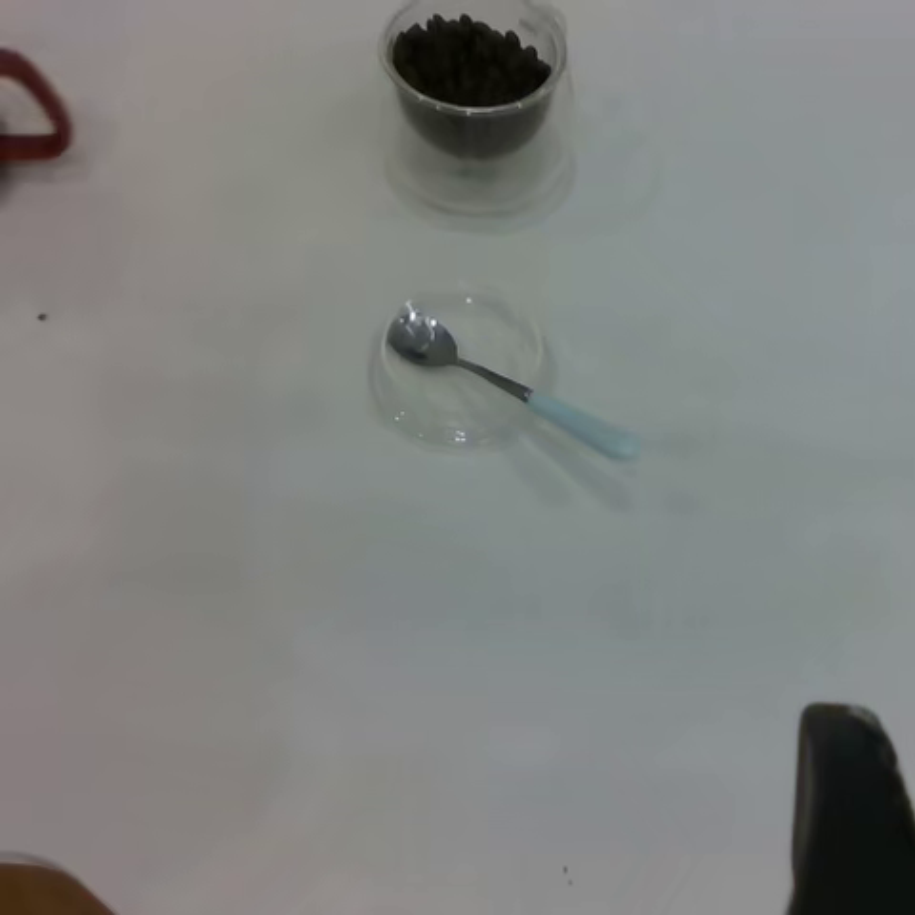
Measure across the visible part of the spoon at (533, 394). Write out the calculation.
True size: about 13.2 cm
Opposite edges: (391, 324), (640, 448)
Size in pixels = sqrt((640 - 391)^2 + (448 - 324)^2) = 278 px
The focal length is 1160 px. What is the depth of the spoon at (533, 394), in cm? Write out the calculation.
Distance from the camera = focal length * true size / size in pixels = 1160 * 13.2 / 278 = 55.1 cm
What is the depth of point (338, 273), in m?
0.57
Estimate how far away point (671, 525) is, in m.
0.51
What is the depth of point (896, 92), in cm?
66.5
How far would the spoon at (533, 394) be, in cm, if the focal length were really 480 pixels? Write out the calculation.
Distance from the camera = focal length * true size / size in pixels = 480 * 13.2 / 278 = 22.8 cm
